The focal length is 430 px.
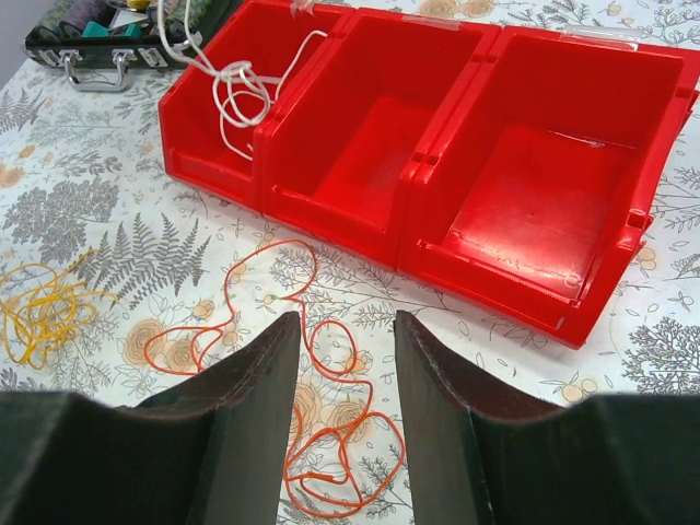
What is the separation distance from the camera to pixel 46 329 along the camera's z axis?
38.8 centimetres

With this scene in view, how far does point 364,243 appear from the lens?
0.974ft

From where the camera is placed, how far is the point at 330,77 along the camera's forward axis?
33.2 cm

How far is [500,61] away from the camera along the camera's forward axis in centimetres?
28.4

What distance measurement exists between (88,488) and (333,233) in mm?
277

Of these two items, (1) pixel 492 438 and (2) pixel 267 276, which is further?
(2) pixel 267 276

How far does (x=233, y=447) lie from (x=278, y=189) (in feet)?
0.892

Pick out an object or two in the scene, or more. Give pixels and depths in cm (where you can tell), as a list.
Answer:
- red tray (329,224): 31.0 cm
- white cable (235,82)

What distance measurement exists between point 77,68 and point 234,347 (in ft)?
1.584

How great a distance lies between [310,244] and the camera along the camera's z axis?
353 millimetres

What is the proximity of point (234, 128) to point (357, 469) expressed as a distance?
0.329 m

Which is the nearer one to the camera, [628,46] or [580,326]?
[580,326]

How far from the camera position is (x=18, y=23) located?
66.0 cm

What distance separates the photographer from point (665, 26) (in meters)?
0.355

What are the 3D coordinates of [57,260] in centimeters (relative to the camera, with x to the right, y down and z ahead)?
(-29.3, -0.6, 42.5)

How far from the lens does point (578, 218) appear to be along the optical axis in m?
0.300

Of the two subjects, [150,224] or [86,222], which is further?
[86,222]

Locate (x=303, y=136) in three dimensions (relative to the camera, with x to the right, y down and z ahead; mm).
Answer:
(-36, -101, 330)
